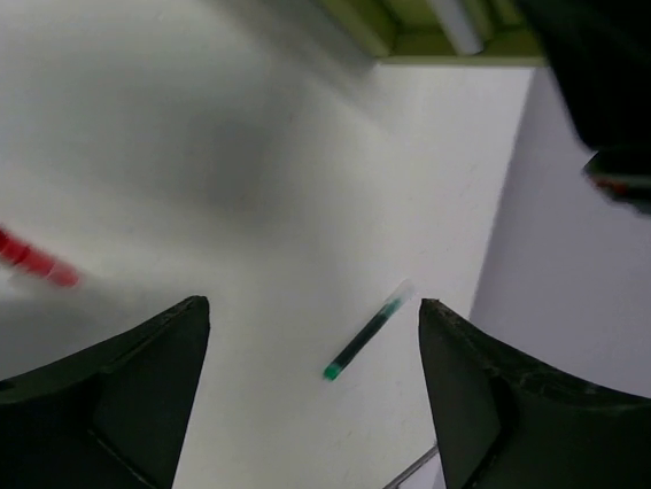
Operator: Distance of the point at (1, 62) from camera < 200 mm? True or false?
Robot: true
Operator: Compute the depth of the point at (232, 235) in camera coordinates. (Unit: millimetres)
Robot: The range from the camera to the point at (232, 235) is 235 mm.
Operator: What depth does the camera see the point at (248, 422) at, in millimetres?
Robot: In camera coordinates, the point at (248, 422) has a depth of 283 mm.
